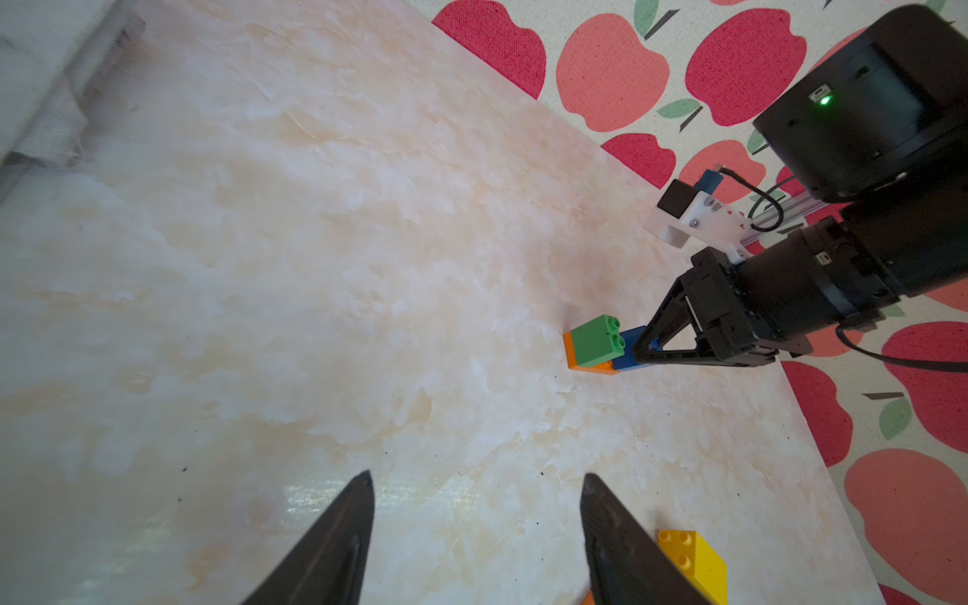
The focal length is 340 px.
- tool-frame move to the yellow brick seen at (690, 553) (cm): 16 right / 19 down / 8 forward
- the green lego brick seen at (600, 343) distance along gripper axis (cm): 17
- the green lego brick seen at (600, 343) left or right of hand: right
